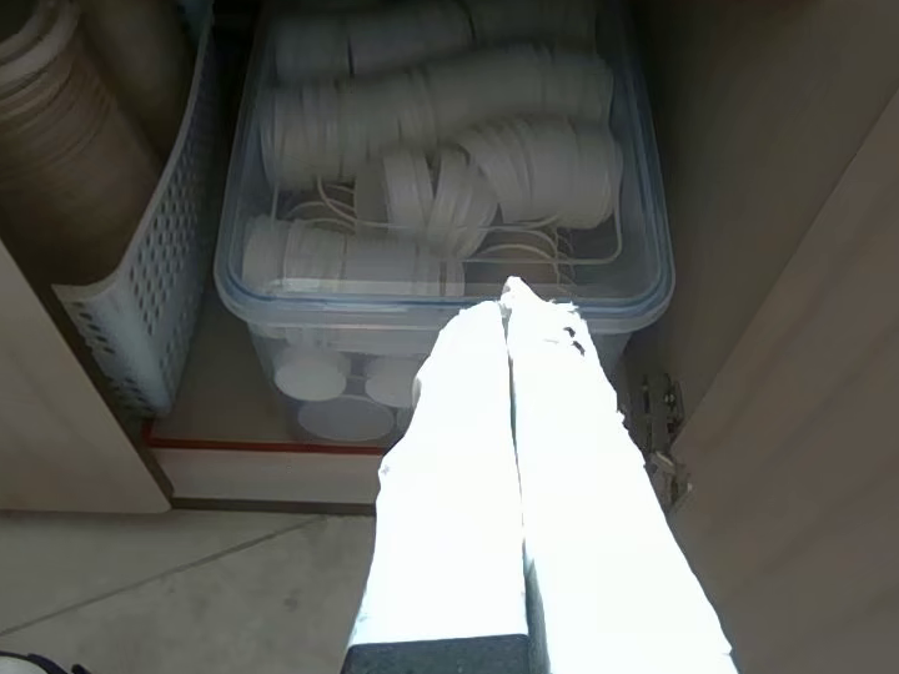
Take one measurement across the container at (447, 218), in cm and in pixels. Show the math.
Actual size ≈ 30.7 cm
Endpoints: (220, 236), (663, 201)
Apparent size = sqrt((663 - 220)^2 + (236 - 201)^2) = 444 px
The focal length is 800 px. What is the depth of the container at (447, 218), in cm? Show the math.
Distance from the camera = focal length * actual size / apparent size = 800 * 30.7 / 444 = 55.3 cm
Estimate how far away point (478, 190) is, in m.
0.59
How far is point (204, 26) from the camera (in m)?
0.65
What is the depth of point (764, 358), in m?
0.44
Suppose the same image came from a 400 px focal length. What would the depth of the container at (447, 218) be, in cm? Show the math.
Distance from the camera = focal length * actual size / apparent size = 400 * 30.7 / 444 = 27.7 cm
